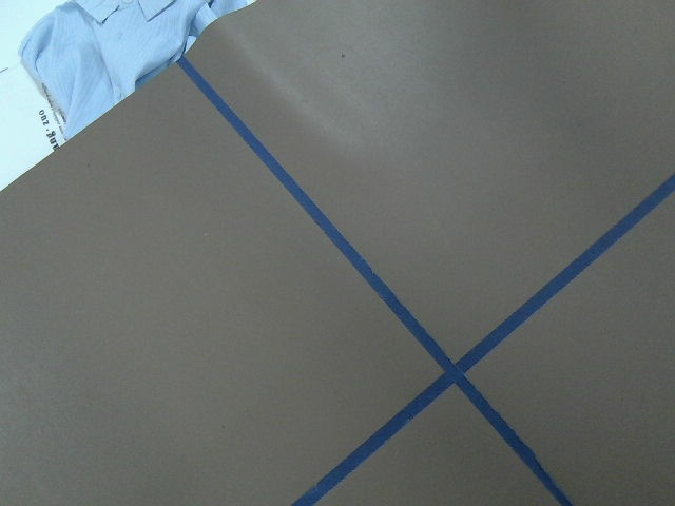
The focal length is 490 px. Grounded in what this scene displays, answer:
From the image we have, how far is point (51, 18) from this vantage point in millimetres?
650

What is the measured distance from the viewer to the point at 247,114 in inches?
18.29

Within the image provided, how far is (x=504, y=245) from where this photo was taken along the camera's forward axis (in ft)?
1.301

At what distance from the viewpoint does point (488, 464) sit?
0.352 metres

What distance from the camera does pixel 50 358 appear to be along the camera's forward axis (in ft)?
1.372

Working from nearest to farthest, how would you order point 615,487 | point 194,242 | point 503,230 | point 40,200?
point 615,487
point 503,230
point 194,242
point 40,200

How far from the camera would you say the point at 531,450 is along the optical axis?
1.152 ft

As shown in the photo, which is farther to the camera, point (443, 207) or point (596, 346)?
point (443, 207)

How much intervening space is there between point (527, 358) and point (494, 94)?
0.761 ft

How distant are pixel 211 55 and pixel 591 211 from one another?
0.381m

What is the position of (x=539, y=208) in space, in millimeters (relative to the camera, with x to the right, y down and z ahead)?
(165, -39, 402)

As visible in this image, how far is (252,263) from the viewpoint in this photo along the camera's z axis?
0.420 metres

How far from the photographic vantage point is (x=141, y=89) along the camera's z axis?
48.9 cm

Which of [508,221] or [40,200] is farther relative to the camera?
[40,200]

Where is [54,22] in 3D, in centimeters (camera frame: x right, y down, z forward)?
(-37.6, -31.0, 64.7)

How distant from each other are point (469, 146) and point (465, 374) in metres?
0.194

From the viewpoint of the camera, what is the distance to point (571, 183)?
40.4 cm

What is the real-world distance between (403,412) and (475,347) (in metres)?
0.074

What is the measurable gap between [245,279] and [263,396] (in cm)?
9.8

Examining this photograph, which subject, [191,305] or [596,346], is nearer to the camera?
[596,346]

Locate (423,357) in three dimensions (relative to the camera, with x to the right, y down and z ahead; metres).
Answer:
(0.066, 0.079, 0.379)

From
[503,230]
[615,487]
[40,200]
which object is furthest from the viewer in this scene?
[40,200]

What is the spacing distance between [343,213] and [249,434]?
7.66 inches
